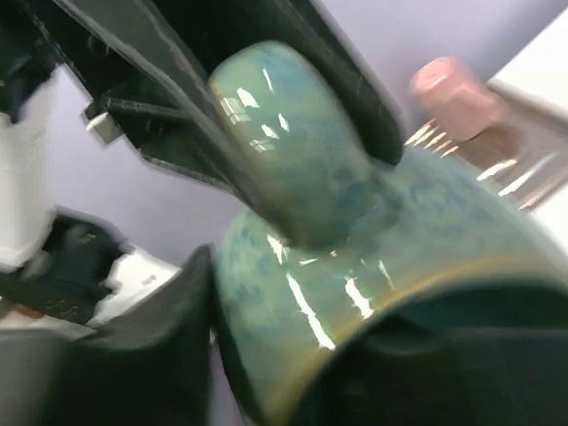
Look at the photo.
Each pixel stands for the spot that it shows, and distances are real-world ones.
A straight line from the spot at column 507, row 12 to the spot at column 213, row 215 would be 59.4 cm long.
Weighing the spot at column 189, row 98 against the spot at column 88, row 277 for camera distance, the nearer is the spot at column 189, row 98.
The distance from the camera to the spot at column 414, row 120 is 68.0 cm.
